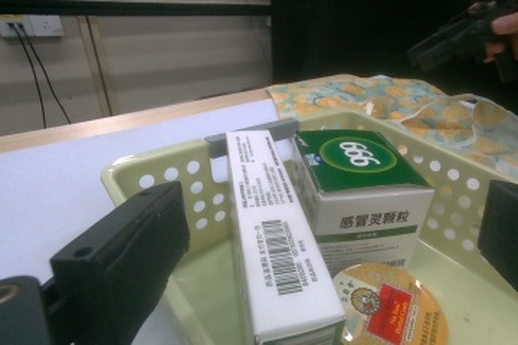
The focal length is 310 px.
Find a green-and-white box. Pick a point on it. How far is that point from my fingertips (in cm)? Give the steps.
Where the fingertips would meet: at (328, 193), depth ≈ 11.4 cm
Green-and-white box: at (366, 196), depth ≈ 18.5 cm
Forward = object depth - fingertip depth = 18.5 - 11.4 = 7.1 cm
Right of the fingertips ≈ 2.8 cm
Down from the fingertips ≈ 0.6 cm
Total distance = √(forward² + right² + down²) = √(7.1² + 2.8² + 0.6²) = 7.7 cm
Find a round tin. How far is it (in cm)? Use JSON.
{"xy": [396, 316], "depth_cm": 17.7}
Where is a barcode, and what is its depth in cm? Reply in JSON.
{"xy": [288, 283], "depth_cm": 10.5}
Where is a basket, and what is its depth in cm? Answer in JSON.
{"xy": [491, 318], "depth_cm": 20.8}
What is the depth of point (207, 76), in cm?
164.0
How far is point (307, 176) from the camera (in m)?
0.203
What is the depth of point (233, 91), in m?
1.788
